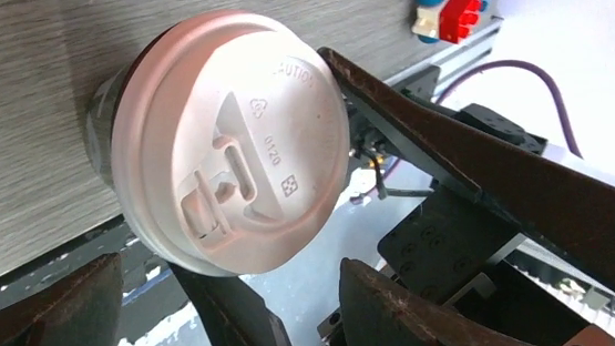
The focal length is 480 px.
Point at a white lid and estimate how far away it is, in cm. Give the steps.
Location: (228, 149)
Edge pixels: (229, 11), (229, 273)
Size in pixels = 273 - 11 = 262 px
Actual size ~ 8.0 cm
Distance from the camera = focal length * actual size / size in pixels = 480 * 8.0 / 262 = 14.7 cm
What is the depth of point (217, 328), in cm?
16.5
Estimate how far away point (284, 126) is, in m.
0.155
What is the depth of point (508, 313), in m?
0.155
